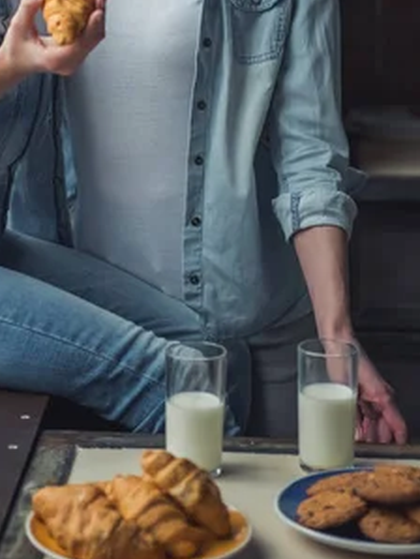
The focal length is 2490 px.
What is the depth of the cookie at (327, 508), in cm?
226.6
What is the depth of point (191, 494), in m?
2.25
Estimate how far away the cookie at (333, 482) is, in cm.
232.1
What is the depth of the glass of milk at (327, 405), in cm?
242.9
